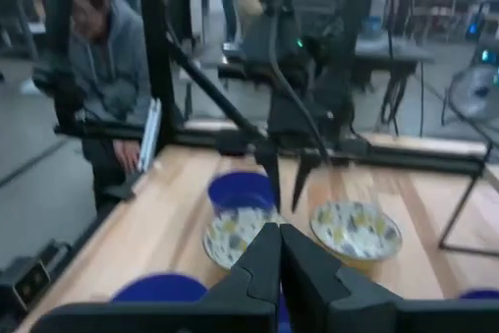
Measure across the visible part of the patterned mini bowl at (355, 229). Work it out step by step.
Physical size ≈ 12.0 cm
Edge pixels: (322, 204), (389, 258)
Apparent size = √((389 − 322)² + (258 − 204)²) = 86 px
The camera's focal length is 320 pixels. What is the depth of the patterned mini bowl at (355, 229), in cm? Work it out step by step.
Distance from the camera = focal length × physical size / apparent size = 320 × 12.0 / 86 = 44.7 cm
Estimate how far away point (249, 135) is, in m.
0.436
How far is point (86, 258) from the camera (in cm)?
43.4
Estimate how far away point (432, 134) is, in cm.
288.1
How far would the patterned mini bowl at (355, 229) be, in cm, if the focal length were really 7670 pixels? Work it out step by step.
Distance from the camera = focal length × physical size / apparent size = 7670 × 12.0 / 86 = 1070.2 cm
